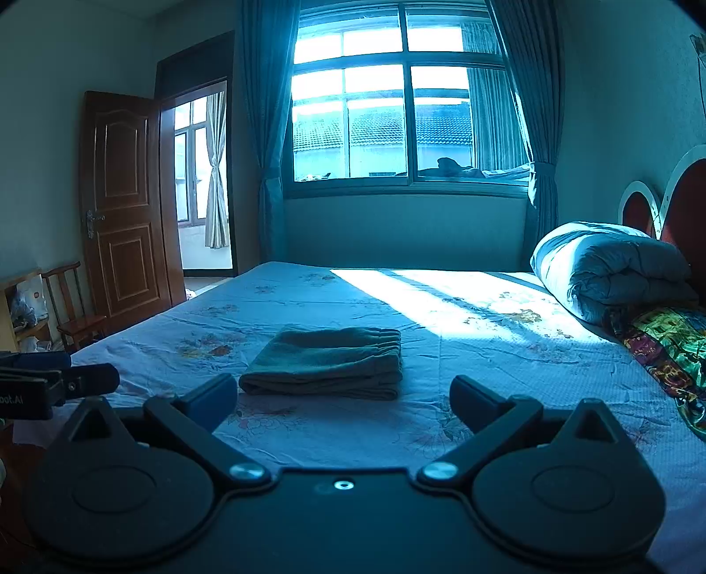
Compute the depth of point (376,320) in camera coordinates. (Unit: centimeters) 90.9cm
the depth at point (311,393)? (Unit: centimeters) 55.9cm
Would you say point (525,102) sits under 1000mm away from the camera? No
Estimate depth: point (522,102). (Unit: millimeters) 1458mm
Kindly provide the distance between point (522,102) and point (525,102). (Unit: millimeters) 17mm
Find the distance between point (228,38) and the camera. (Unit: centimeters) 180.9cm
